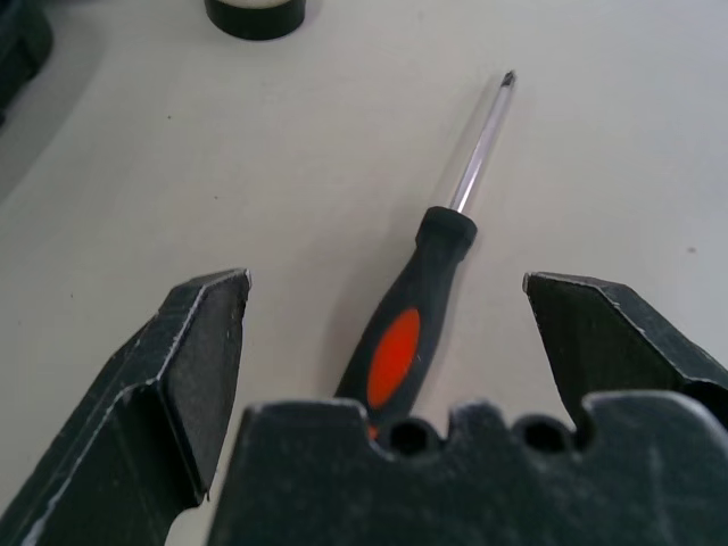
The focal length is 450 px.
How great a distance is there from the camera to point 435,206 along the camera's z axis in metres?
0.184

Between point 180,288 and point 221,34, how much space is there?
204 millimetres

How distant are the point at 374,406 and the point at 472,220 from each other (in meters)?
0.092

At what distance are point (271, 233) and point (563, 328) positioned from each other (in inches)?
4.95

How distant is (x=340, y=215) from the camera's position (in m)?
0.191

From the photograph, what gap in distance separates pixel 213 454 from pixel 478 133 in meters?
0.193

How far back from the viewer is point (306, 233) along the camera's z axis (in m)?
0.185

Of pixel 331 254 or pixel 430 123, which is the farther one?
pixel 430 123

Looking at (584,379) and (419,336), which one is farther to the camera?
(419,336)

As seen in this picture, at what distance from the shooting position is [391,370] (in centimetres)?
15.8

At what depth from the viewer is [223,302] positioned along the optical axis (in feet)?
0.269

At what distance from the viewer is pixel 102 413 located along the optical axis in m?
0.054

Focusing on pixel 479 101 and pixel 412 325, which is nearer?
pixel 412 325

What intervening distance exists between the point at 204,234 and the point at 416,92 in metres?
0.128

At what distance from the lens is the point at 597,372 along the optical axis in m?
0.076

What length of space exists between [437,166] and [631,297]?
0.471 feet

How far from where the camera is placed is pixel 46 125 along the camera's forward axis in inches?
7.65

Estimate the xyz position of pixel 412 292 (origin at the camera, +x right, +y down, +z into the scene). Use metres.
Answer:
(0.020, 0.008, 0.169)

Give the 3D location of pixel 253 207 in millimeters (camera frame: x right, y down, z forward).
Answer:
(-44, -27, 188)

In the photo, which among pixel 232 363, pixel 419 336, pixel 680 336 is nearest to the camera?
pixel 680 336

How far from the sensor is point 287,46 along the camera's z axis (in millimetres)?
233

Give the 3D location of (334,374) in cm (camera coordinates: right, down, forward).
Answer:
(-0.8, 3.7, 16.0)

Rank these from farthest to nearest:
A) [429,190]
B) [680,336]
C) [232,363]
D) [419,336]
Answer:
1. [429,190]
2. [419,336]
3. [232,363]
4. [680,336]
